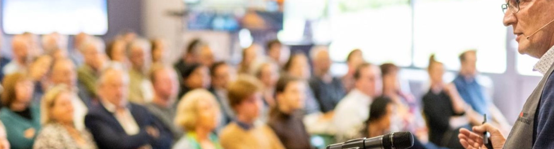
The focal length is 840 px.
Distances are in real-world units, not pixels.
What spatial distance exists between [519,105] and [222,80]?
3.59 meters

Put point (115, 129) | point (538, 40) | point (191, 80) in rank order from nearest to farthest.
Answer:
point (538, 40)
point (115, 129)
point (191, 80)

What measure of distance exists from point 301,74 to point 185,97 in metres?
2.51

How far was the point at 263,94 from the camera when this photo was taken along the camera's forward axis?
623 centimetres

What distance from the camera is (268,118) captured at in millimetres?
4860

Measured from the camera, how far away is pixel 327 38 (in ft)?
32.2

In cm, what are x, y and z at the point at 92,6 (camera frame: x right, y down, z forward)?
(-222, -83, 1019)

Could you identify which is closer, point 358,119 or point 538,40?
point 538,40

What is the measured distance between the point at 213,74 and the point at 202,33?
3740mm

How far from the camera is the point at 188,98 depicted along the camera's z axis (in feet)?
14.2

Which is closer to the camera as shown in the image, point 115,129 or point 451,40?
point 115,129

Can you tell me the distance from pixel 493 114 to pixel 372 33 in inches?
127

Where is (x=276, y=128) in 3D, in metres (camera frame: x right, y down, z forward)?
(0.00, 0.30, 4.71)

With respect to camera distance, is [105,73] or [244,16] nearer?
[105,73]

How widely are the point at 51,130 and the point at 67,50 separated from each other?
5.41m

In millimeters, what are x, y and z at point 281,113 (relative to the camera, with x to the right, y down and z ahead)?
(26, 223, 4790)

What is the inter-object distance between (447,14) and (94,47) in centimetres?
413

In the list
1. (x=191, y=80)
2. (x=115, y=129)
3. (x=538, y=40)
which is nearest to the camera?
(x=538, y=40)

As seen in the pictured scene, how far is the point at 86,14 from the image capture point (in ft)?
33.6

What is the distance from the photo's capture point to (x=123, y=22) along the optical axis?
10225mm

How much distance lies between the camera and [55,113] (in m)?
4.14

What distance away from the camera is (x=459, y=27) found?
9.01 metres

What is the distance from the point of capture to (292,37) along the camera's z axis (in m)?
9.64
